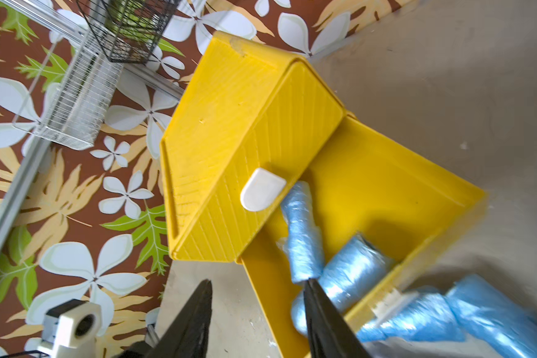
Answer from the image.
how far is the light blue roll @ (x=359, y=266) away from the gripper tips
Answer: about 11.8 cm
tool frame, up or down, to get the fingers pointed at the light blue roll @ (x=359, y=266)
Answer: down
